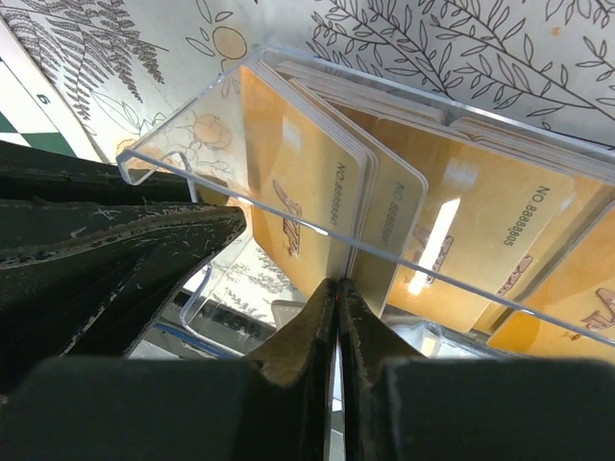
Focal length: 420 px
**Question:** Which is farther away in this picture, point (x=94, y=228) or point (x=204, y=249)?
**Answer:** Checking point (x=94, y=228) against point (x=204, y=249), the farther from the camera turns out to be point (x=204, y=249).

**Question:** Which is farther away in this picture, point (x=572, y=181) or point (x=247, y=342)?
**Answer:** Checking point (x=572, y=181) against point (x=247, y=342), the farther from the camera turns out to be point (x=247, y=342).

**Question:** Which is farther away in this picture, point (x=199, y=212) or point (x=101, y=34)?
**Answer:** Checking point (x=199, y=212) against point (x=101, y=34), the farther from the camera turns out to be point (x=101, y=34).

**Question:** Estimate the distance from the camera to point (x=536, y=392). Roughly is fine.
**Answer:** The picture puts point (x=536, y=392) at a depth of 0.03 m.

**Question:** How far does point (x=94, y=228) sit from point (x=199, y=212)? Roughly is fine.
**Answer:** The direct distance between point (x=199, y=212) and point (x=94, y=228) works out to 0.04 m.

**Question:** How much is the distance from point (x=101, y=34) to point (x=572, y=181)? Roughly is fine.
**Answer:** The segment joining point (x=101, y=34) and point (x=572, y=181) has a length of 0.17 m.

